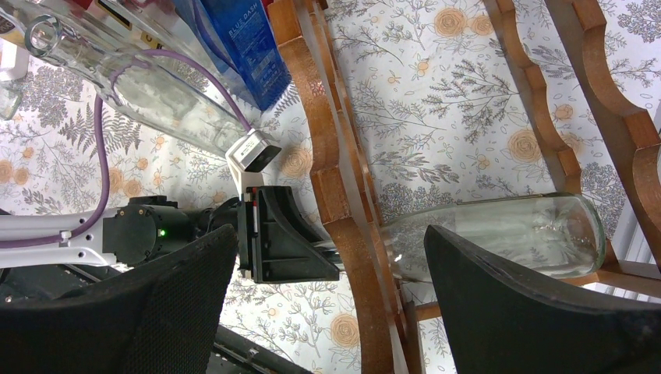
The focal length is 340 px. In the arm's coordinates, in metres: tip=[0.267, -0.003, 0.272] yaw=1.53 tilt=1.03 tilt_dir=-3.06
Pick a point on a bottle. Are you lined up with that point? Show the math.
Bottle: at (154, 103)
Going straight down, the gripper lands at: (380, 236)
Offset right in the picture ≈ -0.194 m
Offset up in the picture ≈ 0.125 m
Picture right, in the arm's axes = (cos(yaw), sin(yaw)) = (cos(1.53), sin(1.53)) = (0.041, 0.999)
Picture up, in the arm's axes = (-sin(yaw), cos(yaw)) = (-0.999, 0.041)
Move = offset right * picture right + offset up * picture up = -0.194 * (0.041, 0.999) + 0.125 * (-0.999, 0.041) = (-0.133, -0.189) m
Goal = tip + move = (0.267, -0.003) + (-0.133, -0.189) = (0.134, -0.192) m
Length of the move = sqrt((-0.133)^2 + (-0.189)^2) = 0.231 m
Lined up (within 0.02 m)? 0.231 >= 0.02, so no
